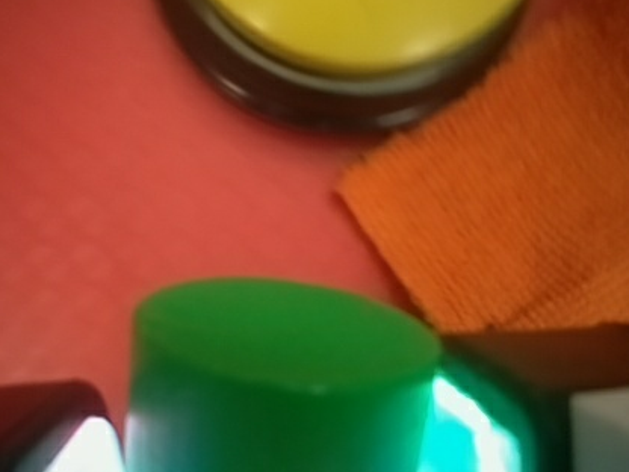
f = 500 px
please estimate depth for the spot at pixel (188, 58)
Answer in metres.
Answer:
0.119 metres
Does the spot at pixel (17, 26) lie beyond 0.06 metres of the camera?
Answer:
yes
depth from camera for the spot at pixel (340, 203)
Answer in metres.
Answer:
0.129 metres
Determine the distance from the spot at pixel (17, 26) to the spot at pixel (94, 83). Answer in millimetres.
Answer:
25 millimetres
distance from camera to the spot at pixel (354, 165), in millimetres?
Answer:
128 millimetres
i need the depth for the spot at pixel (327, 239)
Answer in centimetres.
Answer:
12.9 centimetres
